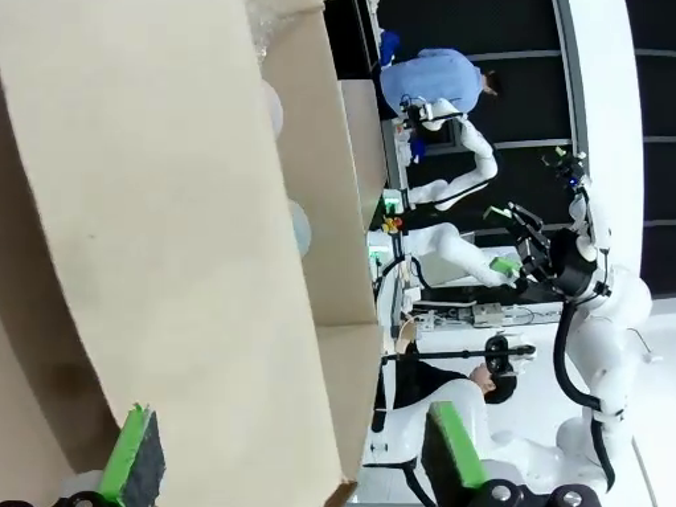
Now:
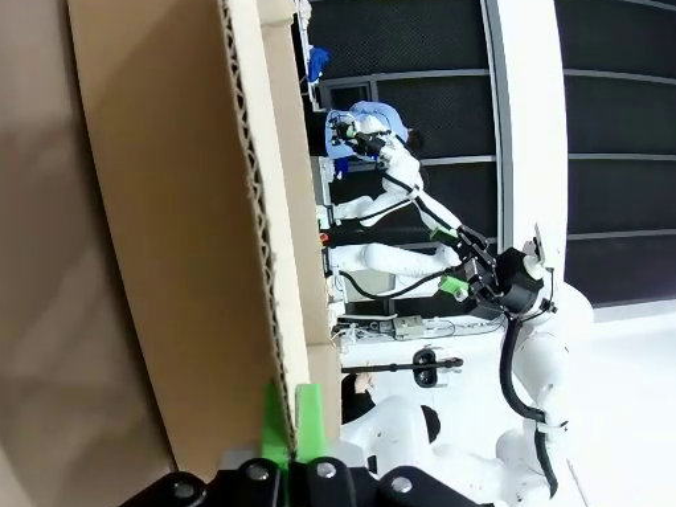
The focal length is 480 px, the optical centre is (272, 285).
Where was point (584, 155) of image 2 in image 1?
[660, 138]
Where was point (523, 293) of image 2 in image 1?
[576, 275]
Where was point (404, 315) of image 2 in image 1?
[483, 302]
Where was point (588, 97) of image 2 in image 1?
[659, 77]
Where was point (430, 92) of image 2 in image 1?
[503, 73]
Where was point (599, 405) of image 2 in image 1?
[673, 398]
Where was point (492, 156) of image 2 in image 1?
[568, 139]
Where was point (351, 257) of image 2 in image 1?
[422, 242]
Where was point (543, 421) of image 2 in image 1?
[598, 409]
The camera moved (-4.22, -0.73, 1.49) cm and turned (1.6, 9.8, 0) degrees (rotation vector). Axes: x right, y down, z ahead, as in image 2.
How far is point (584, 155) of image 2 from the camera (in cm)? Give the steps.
Same point in image 1: (660, 138)
Lens distortion: too large to triangulate
Estimated depth ≈ 407.6 cm
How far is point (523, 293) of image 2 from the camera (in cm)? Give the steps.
Same point in image 1: (576, 275)
Lens distortion: too large to triangulate
Estimated depth ≈ 64.4 cm
